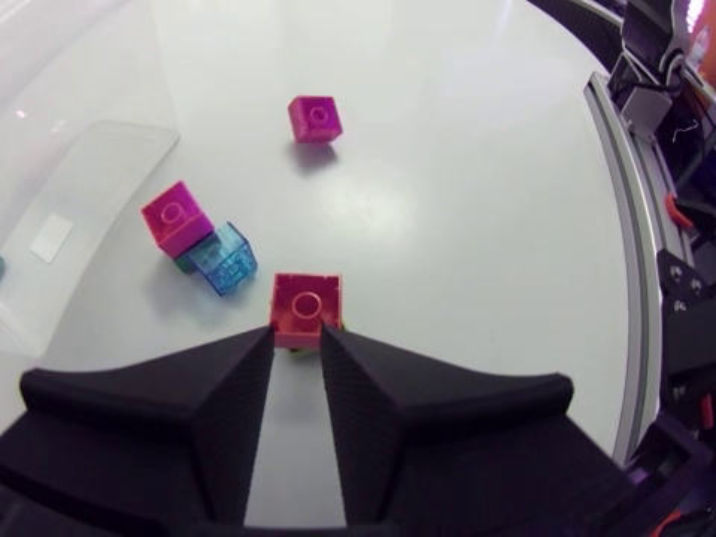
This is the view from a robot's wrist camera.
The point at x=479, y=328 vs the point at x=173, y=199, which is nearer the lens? point at x=173, y=199
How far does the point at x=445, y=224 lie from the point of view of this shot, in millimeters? 230
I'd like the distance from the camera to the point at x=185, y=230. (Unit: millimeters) 164
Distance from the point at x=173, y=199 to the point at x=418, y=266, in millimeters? 156
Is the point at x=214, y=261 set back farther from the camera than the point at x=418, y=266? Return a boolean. false
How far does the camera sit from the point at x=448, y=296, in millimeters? 208
